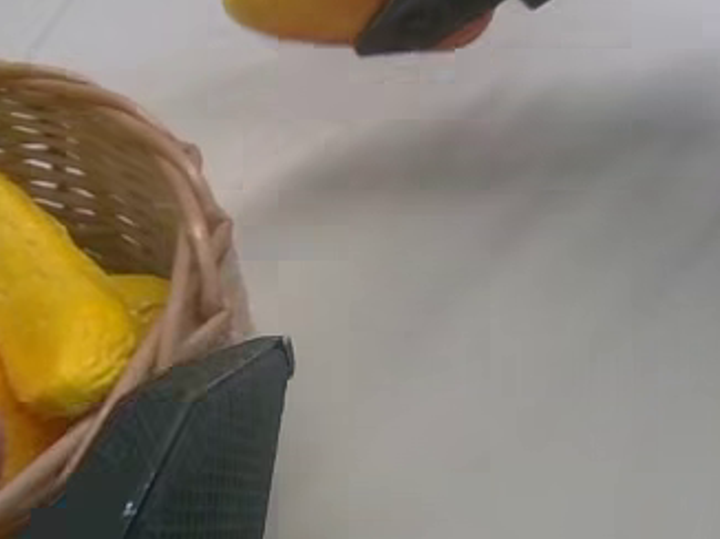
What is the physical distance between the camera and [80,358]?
0.232 metres

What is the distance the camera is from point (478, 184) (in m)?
0.396

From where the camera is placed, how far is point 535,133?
0.421 meters

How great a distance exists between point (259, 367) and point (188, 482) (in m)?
0.024

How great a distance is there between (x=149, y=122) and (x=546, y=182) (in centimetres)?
18.9

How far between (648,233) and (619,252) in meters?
0.020

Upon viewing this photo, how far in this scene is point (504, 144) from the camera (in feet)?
1.360

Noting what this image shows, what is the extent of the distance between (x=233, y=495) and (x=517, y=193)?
32.3cm

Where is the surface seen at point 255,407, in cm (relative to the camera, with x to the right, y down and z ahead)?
(-1.1, 1.4, 9.2)

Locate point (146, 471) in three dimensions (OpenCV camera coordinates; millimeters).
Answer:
(-16, 16, 69)

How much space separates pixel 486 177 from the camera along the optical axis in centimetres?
39.8

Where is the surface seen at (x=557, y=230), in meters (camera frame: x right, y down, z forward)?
(0.086, -0.017, 0.373)

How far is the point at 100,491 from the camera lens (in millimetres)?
69

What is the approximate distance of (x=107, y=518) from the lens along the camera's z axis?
6.6cm

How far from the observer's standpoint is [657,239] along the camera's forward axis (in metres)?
0.366

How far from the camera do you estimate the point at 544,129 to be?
422mm
